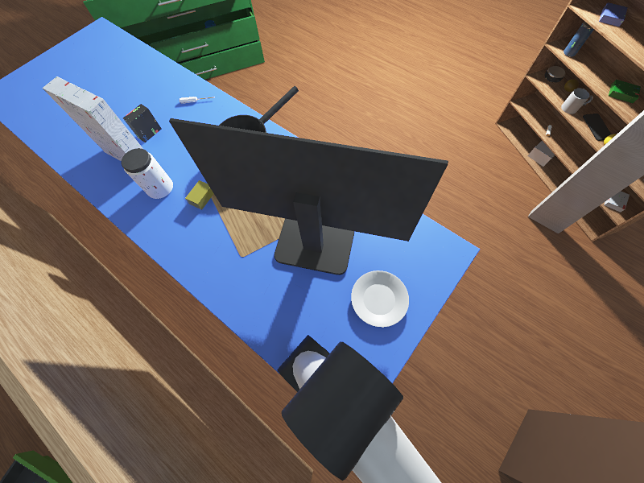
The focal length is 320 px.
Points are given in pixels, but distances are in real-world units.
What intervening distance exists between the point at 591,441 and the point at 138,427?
48.13 inches

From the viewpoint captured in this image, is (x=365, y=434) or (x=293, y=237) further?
(x=293, y=237)

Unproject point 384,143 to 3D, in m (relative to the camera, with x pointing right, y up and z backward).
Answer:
(0.378, 0.592, -1.955)

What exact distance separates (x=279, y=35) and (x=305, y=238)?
7.151ft

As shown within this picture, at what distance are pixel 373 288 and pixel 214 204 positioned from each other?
571 mm

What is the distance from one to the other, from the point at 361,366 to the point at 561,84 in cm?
198.8

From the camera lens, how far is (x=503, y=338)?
147.2 centimetres

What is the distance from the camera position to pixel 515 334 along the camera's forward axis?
4.846 ft

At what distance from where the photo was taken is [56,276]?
39.76 inches

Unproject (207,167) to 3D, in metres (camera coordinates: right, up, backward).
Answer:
(-0.254, 0.163, -0.715)

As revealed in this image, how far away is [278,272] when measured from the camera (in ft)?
3.094

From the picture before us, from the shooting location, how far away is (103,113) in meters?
0.895

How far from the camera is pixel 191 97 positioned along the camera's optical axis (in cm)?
122.3

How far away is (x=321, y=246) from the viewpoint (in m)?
0.921

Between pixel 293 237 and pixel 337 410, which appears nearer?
pixel 337 410

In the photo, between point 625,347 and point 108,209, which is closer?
point 108,209

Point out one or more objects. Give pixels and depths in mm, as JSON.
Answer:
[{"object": "box", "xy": [142, 122], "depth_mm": 1113}, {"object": "jar", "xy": [146, 173], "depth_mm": 949}, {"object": "monitor", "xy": [315, 187], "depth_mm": 688}]

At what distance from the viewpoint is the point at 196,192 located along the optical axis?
102.3cm
